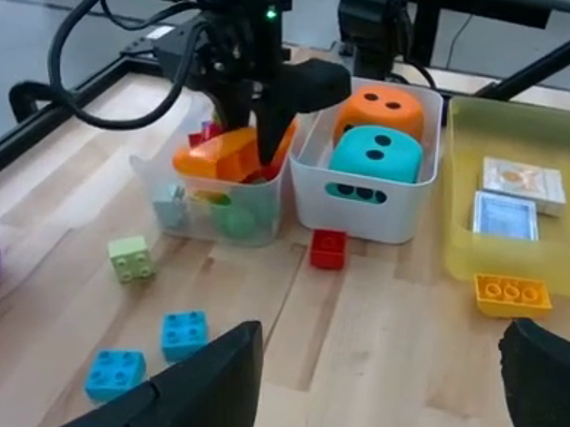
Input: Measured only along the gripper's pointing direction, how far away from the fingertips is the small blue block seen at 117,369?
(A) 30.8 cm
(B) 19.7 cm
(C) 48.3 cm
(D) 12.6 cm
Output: B
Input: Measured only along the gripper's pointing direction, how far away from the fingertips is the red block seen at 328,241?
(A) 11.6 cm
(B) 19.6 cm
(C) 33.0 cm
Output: C
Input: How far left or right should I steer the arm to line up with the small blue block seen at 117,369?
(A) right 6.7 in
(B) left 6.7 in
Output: B
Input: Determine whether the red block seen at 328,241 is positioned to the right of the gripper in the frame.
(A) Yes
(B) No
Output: B
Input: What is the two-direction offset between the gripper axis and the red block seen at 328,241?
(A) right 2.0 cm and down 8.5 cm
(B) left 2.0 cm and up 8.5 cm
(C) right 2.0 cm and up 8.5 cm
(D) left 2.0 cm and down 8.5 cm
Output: D
